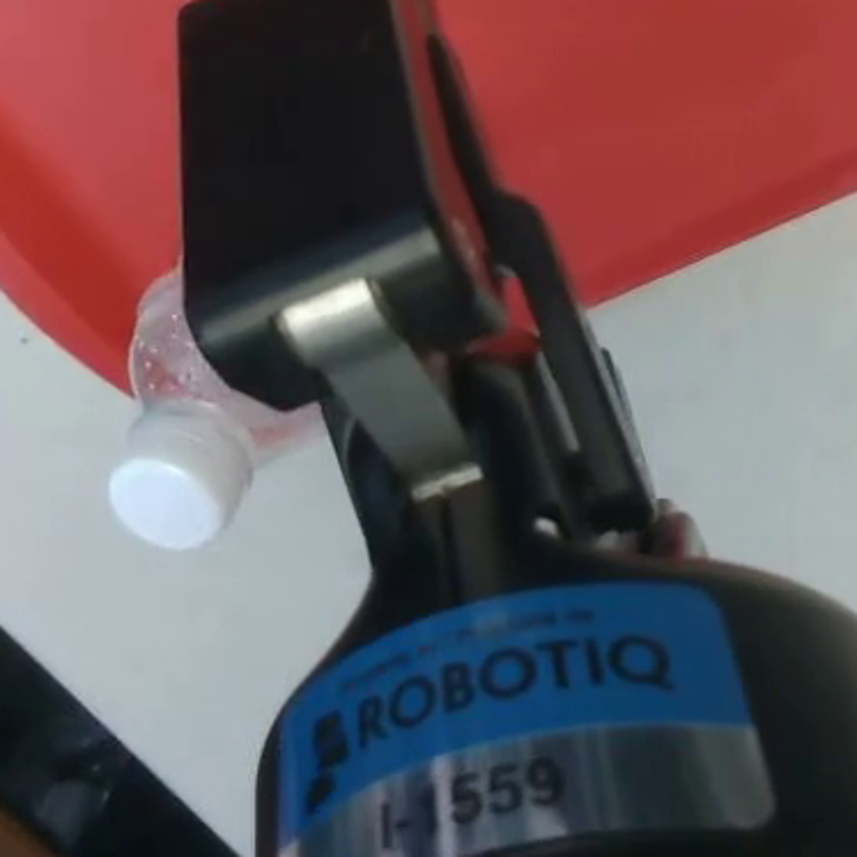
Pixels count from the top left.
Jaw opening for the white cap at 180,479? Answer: 0.03 metres
